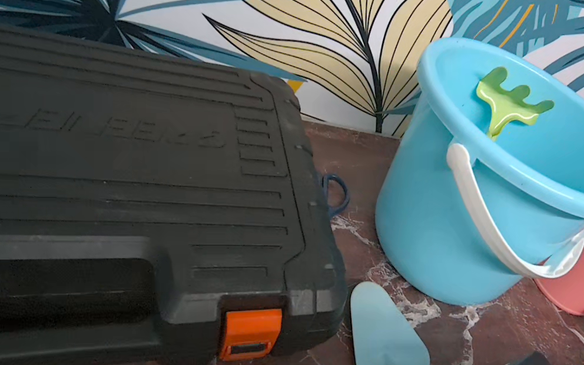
Give me the depth of the point at (199, 278). Answer in millimetres. Format: JSON
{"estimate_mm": 256}
Which is closer to the camera if you compare the point at (437, 347) and the point at (148, 241)? Format: JSON
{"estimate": "point at (148, 241)"}
Can you estimate how far the point at (28, 115) is from the point at (420, 229)? Answer in millimetres. Format: JSON
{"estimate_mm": 310}
Find the depth of the point at (25, 98). Answer in millimetres. Format: JSON
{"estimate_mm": 330}
